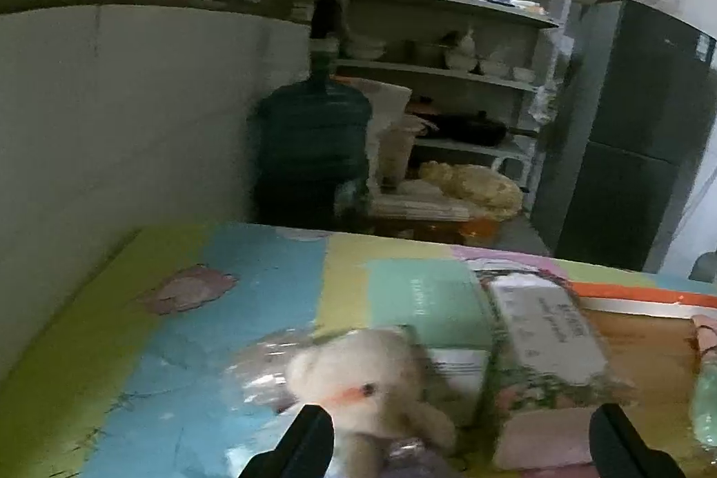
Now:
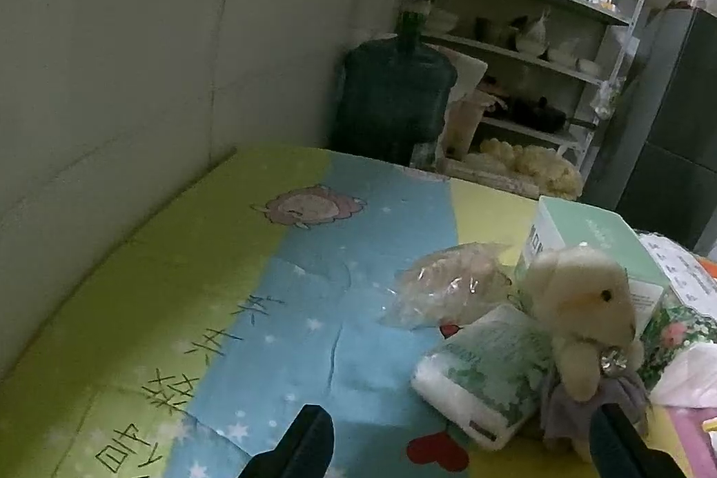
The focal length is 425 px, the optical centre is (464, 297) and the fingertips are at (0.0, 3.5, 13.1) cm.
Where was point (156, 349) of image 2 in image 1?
[51, 448]
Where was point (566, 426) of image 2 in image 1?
out of view
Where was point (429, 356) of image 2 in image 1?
[235, 449]
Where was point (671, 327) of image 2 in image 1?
[501, 393]
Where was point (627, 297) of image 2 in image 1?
[420, 377]
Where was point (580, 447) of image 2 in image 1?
out of view
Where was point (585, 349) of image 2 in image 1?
[359, 444]
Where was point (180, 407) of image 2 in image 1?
out of view
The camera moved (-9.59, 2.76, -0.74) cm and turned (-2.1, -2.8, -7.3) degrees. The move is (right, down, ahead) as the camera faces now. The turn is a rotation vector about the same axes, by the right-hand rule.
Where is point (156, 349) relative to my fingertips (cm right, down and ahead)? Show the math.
Same point in image 1: (51, 448)
Lens distortion: too large to triangulate
Estimated depth ≈ 17.5 cm
Right of the camera ≈ -15.8 cm
Down from the camera ≈ 2.6 cm
From the fingertips = (right, down, depth) − fingertips = (-15.8, 2.6, 17.5) − (0.0, 3.5, 13.1) = (-15.8, -0.9, 4.4) cm
Is that point where the fingertips would close? no
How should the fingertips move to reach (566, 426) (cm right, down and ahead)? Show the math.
Same point in image 1: out of view, so can't triangulate
Estimated depth ≈ 17.8 cm
Right of the camera ≈ 4.5 cm
Down from the camera ≈ 5.7 cm
From the fingertips = (right, down, depth) − fingertips = (4.5, 5.7, 17.8) − (0.0, 3.5, 13.1) = (4.5, 2.2, 4.7) cm
Is that point where the fingertips would close? no
